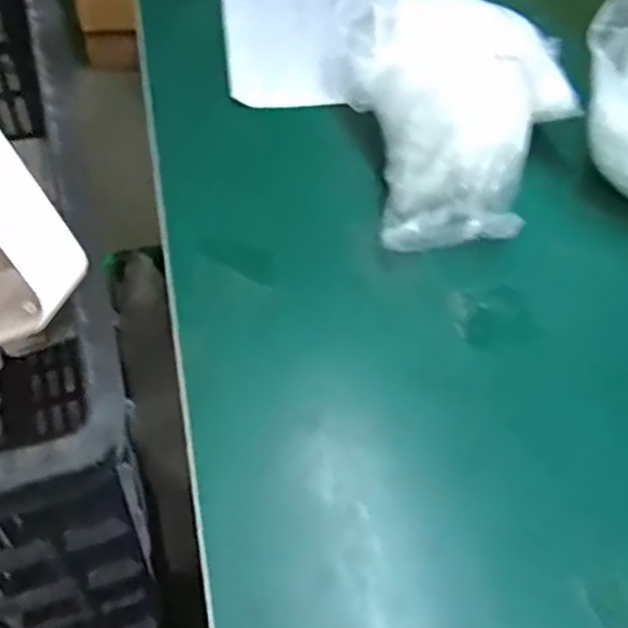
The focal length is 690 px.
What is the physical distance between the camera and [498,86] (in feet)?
1.62

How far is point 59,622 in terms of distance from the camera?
46.1cm

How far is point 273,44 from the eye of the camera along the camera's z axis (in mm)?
668

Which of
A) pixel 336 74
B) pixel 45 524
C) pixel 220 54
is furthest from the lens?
pixel 220 54

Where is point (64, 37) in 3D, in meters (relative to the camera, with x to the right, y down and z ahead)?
(-0.637, -0.704, 1.767)

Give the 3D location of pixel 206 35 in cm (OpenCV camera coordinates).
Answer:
(-10.9, -28.3, 70.1)

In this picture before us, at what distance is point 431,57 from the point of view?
0.52 m

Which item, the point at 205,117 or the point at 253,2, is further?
the point at 253,2

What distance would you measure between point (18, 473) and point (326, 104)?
436mm

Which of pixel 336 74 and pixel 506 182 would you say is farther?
pixel 336 74

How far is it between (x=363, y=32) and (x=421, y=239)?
202mm

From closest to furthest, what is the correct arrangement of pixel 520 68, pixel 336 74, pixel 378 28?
pixel 520 68 → pixel 378 28 → pixel 336 74

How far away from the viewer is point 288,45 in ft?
2.19

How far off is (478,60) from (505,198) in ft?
0.37

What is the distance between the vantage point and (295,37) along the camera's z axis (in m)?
0.68

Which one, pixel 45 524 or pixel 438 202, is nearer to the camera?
pixel 45 524

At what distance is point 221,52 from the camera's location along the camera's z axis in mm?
678

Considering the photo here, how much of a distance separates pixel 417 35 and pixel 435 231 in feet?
0.56

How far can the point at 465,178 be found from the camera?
1.531 feet

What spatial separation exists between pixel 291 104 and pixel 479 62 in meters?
0.18

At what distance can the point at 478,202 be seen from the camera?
0.46 m

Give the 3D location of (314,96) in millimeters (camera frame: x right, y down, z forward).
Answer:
(1, -195, 619)

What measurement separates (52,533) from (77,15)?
1635 millimetres
